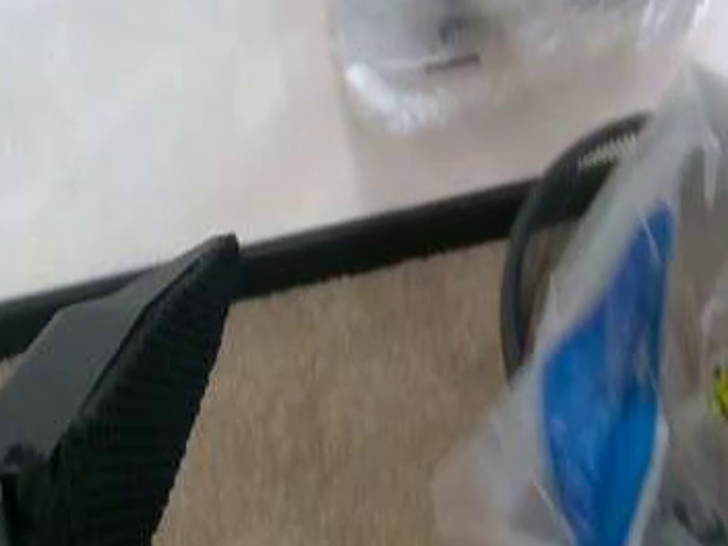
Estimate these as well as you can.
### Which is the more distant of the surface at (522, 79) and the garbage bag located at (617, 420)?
the surface at (522, 79)

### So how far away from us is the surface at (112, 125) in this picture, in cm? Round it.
54 cm

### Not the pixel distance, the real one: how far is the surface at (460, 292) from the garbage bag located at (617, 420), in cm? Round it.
43 cm

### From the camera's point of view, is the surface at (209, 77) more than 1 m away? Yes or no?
no

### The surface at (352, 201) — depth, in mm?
625 mm

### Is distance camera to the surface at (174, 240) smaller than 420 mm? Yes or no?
no

